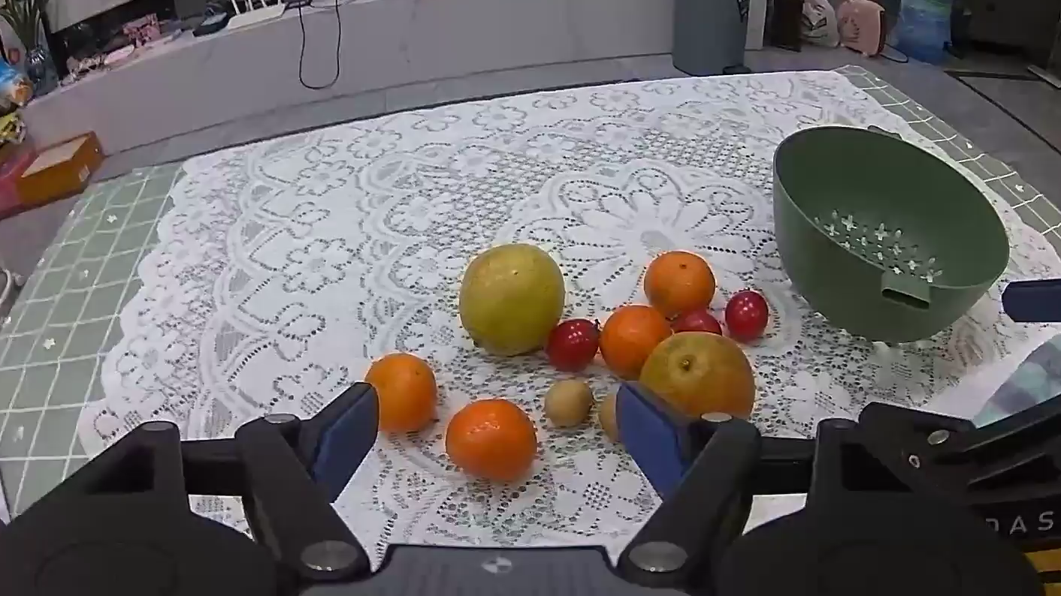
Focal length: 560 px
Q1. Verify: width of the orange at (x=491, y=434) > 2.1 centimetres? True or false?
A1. True.

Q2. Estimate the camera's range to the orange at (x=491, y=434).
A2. Roughly 26.9 centimetres.

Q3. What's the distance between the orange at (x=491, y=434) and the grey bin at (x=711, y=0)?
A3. Roughly 169.4 centimetres.

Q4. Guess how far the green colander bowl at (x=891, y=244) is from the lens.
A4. Roughly 40.1 centimetres.

